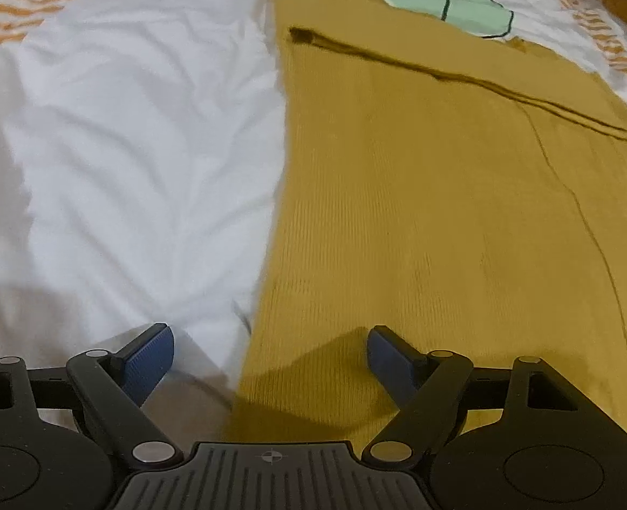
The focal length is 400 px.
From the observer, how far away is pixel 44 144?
0.158 metres

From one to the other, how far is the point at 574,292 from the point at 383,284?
115 millimetres

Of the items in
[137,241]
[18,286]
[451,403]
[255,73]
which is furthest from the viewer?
[255,73]

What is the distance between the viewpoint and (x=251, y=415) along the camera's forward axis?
121mm

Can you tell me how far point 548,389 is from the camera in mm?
83

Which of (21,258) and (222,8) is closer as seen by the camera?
(21,258)

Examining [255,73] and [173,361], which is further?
[255,73]

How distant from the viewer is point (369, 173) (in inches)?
7.54

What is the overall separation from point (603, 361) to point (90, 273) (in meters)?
0.240

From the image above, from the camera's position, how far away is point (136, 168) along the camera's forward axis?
0.164 m

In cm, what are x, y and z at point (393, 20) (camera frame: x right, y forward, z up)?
(7.6, 31.0, 20.7)

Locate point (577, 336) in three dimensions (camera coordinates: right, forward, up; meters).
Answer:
(0.133, 0.166, -0.041)

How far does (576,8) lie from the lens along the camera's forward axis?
0.615 meters

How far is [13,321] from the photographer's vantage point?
4.29 inches

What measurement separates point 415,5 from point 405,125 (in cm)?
26.5

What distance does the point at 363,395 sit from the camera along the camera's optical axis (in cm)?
13.2

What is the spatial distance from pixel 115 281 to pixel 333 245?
8.6cm

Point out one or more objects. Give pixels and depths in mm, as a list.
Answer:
- mustard-yellow garment (464, 216): 191 mm
- bed sheet (125, 140): 172 mm
